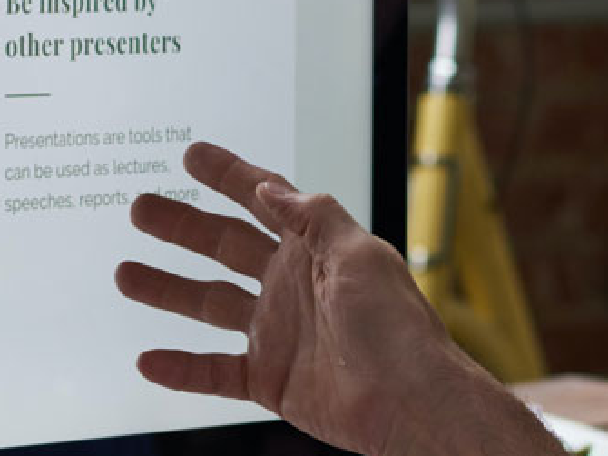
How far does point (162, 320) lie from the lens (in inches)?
39.2

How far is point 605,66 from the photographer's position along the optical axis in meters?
3.75

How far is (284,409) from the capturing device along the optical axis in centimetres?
102

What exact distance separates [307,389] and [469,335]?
6.08ft

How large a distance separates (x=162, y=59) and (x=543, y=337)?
287 centimetres

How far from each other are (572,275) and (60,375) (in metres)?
2.90

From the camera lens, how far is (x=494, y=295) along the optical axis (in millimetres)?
3058

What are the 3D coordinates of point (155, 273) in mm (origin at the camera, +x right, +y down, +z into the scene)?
(-60, 18, 986)

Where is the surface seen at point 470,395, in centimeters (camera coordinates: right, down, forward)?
(7, 7, 99)

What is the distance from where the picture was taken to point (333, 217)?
39.5 inches

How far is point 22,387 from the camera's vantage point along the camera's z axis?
0.96 m

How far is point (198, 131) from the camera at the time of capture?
0.99 metres

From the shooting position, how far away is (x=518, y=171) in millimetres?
3725

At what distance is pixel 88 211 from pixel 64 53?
0.06 m

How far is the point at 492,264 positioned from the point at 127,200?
2095 mm

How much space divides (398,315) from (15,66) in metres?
0.19

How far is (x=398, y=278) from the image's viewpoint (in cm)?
100

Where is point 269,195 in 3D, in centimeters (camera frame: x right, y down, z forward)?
(-1, -1, 99)
